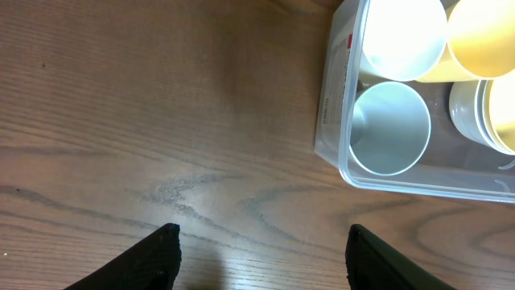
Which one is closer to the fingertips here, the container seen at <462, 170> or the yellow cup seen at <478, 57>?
The yellow cup.
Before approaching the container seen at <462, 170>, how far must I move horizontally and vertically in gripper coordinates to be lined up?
Right 0.257 m, then down 0.100 m.
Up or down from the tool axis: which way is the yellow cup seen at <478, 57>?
Up.
